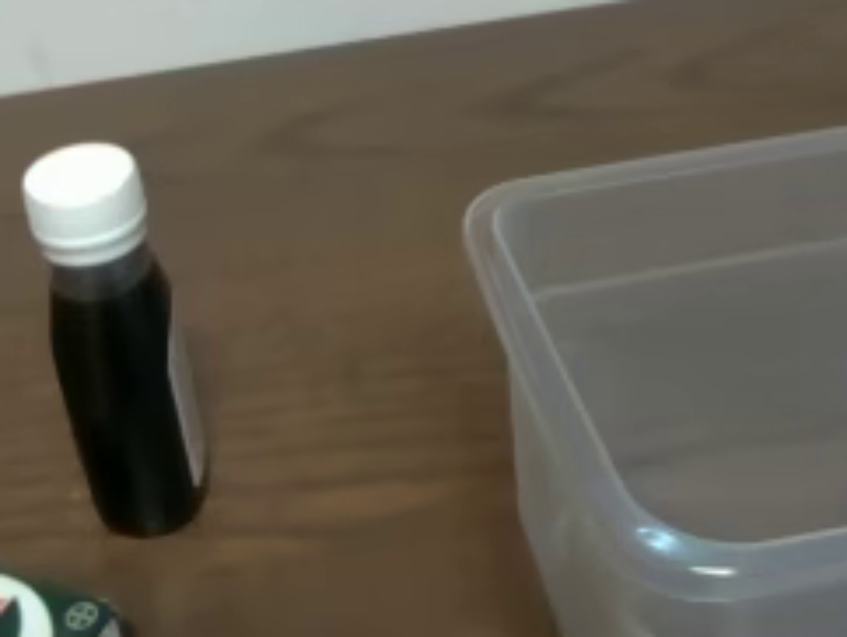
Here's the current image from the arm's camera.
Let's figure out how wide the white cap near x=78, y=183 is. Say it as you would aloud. three centimetres
